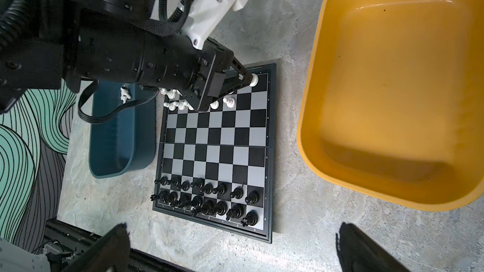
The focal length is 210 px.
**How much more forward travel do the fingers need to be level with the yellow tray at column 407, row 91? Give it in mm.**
181 millimetres

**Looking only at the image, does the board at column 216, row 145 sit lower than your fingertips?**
No

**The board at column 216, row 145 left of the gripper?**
Yes

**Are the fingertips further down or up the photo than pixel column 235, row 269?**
Up

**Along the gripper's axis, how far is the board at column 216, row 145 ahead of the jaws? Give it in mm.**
243 millimetres

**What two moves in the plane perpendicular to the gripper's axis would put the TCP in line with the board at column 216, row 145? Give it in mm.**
24 millimetres to the left / 122 millimetres down

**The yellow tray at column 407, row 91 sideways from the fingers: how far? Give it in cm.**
21.6 centimetres to the right

